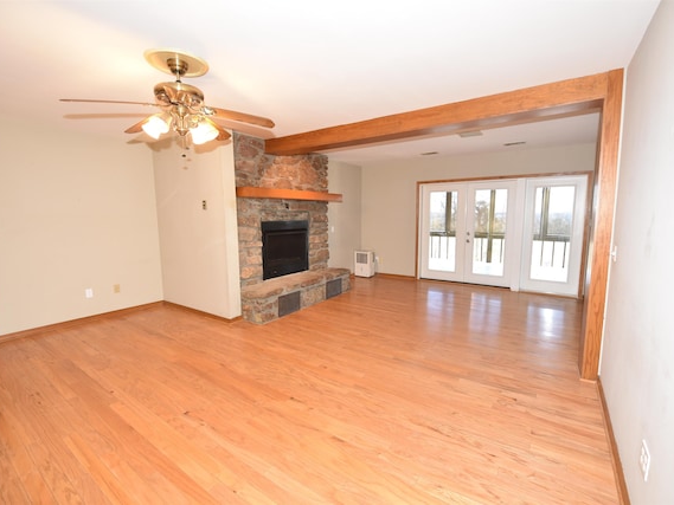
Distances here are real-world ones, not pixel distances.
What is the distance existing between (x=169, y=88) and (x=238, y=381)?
2129mm

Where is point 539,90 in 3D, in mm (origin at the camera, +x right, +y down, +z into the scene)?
(1599, -1278, 2409)

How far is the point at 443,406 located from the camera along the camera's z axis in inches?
85.7

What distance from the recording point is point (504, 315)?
403cm

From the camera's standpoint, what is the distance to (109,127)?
11.8ft

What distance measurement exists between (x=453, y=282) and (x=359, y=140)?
142 inches

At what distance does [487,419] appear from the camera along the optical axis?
2.03 metres

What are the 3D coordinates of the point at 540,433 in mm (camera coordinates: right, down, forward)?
(1255, 1113, 1880)

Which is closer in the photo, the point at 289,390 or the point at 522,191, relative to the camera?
the point at 289,390

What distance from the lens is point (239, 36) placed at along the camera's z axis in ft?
5.86

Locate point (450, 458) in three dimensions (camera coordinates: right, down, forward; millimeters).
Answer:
(636, 1147, 1721)

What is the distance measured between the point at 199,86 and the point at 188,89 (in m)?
0.68

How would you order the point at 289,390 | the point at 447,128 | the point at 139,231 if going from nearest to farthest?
1. the point at 289,390
2. the point at 447,128
3. the point at 139,231

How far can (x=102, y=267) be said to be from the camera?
413cm

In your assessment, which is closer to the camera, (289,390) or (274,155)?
(289,390)

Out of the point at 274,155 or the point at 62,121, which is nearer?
the point at 62,121

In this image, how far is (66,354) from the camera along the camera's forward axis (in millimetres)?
3145

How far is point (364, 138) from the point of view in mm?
3364

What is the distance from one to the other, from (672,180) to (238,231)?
3788mm

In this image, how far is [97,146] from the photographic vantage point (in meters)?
3.99

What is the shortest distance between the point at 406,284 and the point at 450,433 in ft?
13.2

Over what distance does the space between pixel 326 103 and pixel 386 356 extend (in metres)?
2.40

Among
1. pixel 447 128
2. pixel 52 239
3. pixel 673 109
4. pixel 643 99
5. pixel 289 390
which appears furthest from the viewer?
pixel 52 239
